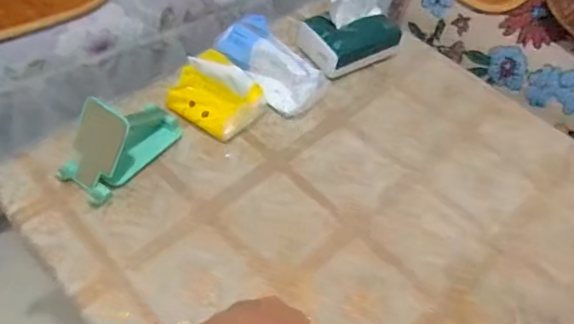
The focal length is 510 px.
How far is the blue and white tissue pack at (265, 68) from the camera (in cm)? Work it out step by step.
Edge pixels: (231, 25), (312, 105)
Physical size ≈ 14.8 cm
Size in pixels = √((312 − 231)² + (105 − 25)²) = 114 px
Distance = focal length × physical size / size in pixels = 510 × 14.8 / 114 = 66.2 cm
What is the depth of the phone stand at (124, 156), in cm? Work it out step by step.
Edge pixels: (60, 181), (150, 105)
Physical size ≈ 12.9 cm
Size in pixels = √((150 − 60)² + (181 − 105)²) = 118 px
Distance = focal length × physical size / size in pixels = 510 × 12.9 / 118 = 55.8 cm
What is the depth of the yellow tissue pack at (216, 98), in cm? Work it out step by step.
Edge pixels: (181, 68), (247, 126)
Physical size ≈ 10.8 cm
Size in pixels = √((247 − 181)² + (126 − 68)²) = 88 px
Distance = focal length × physical size / size in pixels = 510 × 10.8 / 88 = 62.6 cm
